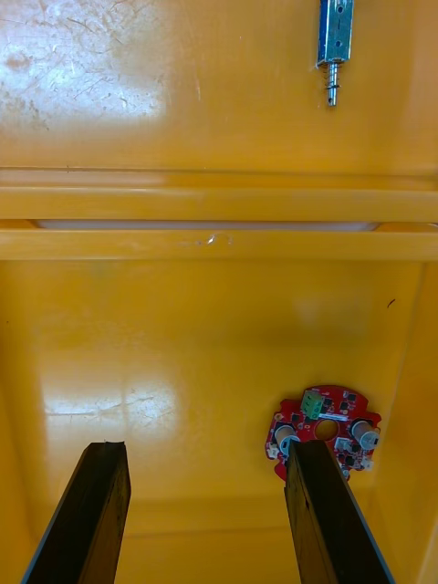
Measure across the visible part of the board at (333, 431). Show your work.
Physical size ≈ 8.6 cm
Opposite edges: (268, 433), (378, 431)
Size in the image = √((378 - 268)² + (433 - 431)²) = 110 px
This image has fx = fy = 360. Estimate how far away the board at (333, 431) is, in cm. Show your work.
Distance = focal length · physical size / size in the image = 360 · 8.6 / 110 = 28.1 cm
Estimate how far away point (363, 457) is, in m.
0.285
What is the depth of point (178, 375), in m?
0.263
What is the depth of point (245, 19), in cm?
19.4
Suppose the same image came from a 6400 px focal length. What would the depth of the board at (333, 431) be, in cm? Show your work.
Distance = focal length · physical size / size in the image = 6400 · 8.6 / 110 = 500.4 cm
